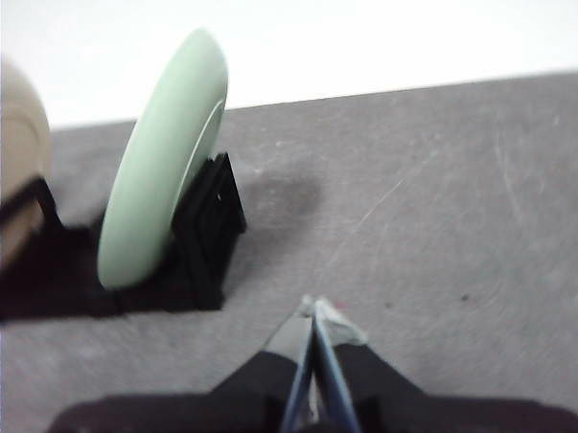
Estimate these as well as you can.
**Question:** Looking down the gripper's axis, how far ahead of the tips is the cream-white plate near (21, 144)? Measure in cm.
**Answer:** Approximately 24.5 centimetres.

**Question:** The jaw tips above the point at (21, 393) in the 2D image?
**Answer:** Yes.

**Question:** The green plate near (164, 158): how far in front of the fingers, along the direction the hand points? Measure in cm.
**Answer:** Still 13.0 centimetres.

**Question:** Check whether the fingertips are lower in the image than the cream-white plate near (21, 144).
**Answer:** Yes.

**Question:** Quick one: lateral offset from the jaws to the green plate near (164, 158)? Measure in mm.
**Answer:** 85 millimetres left.

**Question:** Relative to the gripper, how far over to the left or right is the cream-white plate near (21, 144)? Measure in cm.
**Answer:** I'd say 24.2 centimetres left.

